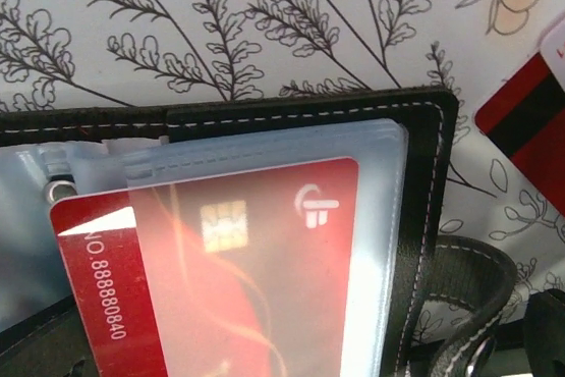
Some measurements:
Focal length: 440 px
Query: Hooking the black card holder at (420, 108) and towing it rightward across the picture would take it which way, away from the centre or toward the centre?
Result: away from the centre
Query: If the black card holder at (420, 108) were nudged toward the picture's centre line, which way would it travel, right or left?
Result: left
